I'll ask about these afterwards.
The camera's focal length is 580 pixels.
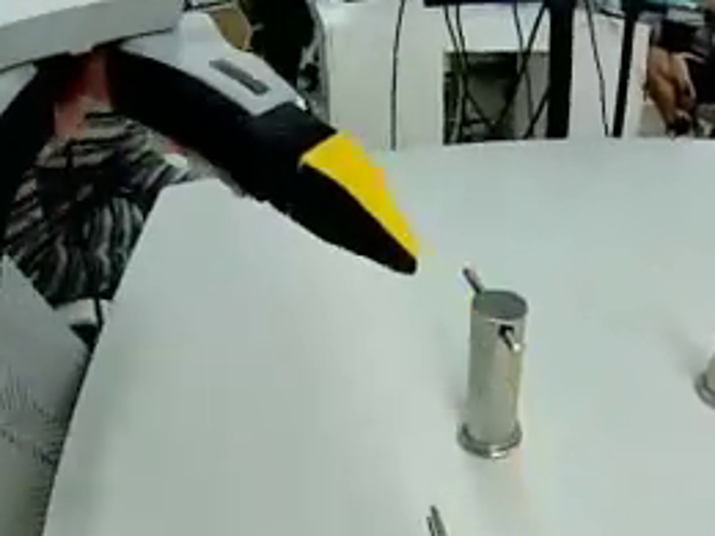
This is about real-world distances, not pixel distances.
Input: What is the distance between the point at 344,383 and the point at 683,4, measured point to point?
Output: It's about 69 inches.
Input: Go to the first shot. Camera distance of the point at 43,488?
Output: I'd estimate 9 inches.
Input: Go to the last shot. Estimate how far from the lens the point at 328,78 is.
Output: About 80 inches.
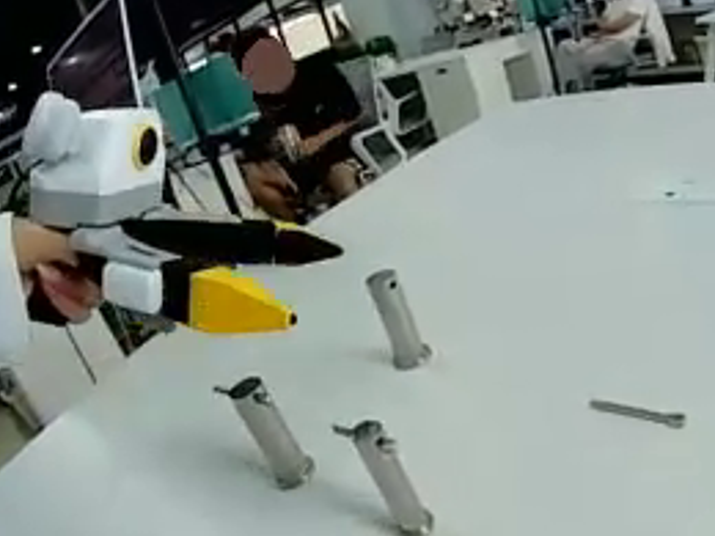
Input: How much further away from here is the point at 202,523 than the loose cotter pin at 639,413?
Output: 2 inches.
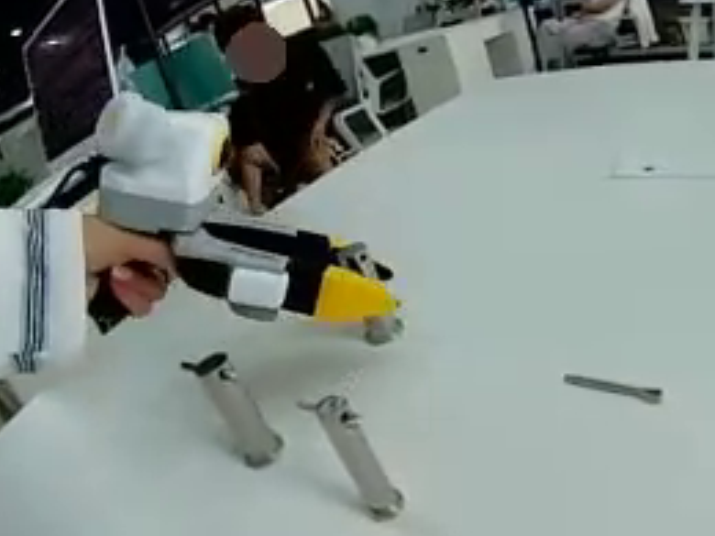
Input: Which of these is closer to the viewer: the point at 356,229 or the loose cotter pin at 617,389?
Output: Closer: the loose cotter pin at 617,389
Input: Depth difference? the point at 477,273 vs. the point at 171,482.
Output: Depth difference is 4 inches.
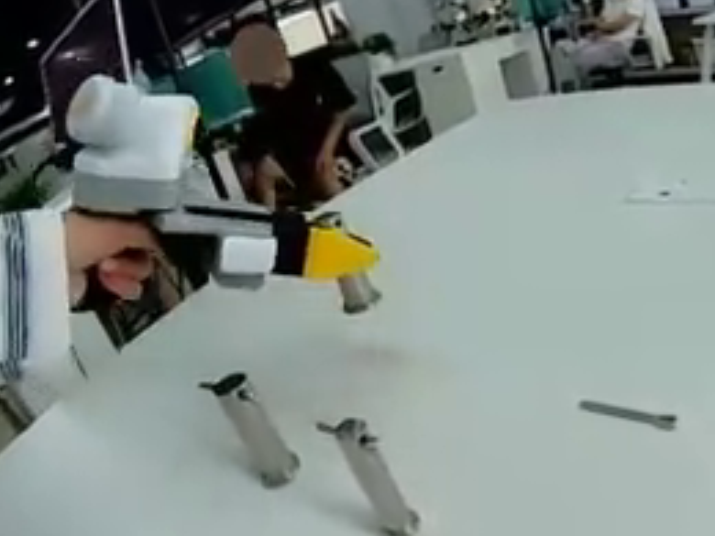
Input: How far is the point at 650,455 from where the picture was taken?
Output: Around 9 inches.
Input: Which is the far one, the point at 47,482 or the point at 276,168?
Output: The point at 276,168, by depth.
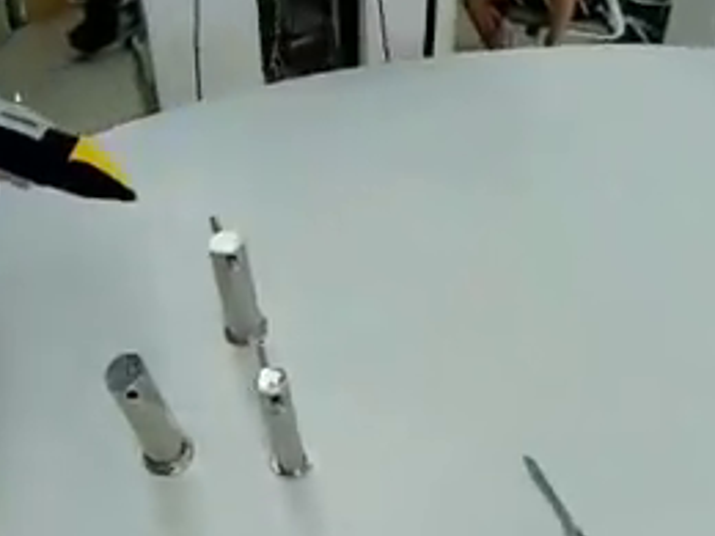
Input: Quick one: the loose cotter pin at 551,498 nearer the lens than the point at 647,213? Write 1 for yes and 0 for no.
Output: 1
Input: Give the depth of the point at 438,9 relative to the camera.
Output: Roughly 80 inches.
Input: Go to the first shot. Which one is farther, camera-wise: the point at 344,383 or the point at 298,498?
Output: The point at 344,383 is farther.
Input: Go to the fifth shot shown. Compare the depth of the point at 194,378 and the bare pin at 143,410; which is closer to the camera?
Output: Closer: the bare pin at 143,410
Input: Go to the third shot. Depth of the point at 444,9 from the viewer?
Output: 179 inches.
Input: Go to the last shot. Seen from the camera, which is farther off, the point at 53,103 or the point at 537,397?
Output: The point at 53,103 is more distant.
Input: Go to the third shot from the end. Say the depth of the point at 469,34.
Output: 135 inches or so.
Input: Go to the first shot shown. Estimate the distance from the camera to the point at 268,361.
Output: It's about 11 inches away.
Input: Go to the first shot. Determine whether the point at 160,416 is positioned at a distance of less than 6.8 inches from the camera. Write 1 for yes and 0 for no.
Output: 0
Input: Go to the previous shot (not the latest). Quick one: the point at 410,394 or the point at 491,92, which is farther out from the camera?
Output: The point at 491,92, by depth.
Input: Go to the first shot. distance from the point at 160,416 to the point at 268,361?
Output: Close to 2 inches.
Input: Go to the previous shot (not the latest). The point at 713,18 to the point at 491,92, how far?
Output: I'd say 58 inches.
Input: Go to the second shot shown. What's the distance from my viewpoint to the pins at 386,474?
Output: About 9 inches from the camera.
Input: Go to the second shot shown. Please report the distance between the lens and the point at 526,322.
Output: Roughly 15 inches.
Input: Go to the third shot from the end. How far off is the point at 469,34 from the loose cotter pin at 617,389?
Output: They're about 141 inches apart.
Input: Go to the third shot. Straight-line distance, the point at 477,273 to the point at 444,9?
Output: Around 185 inches.
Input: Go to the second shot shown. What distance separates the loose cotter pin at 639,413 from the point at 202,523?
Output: That's roughly 10 inches.
